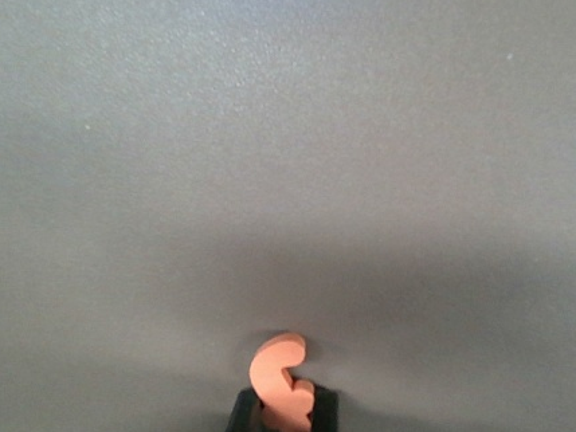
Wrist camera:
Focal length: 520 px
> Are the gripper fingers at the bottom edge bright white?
No, they're black.
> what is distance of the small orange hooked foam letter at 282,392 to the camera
14.9cm.
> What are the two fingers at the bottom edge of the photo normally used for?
Gripping and holding objects.
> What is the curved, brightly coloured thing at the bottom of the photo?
It looks like an orange foam or plastic letter or number.
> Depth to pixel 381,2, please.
14.7cm.
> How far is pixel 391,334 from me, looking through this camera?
15.5cm.
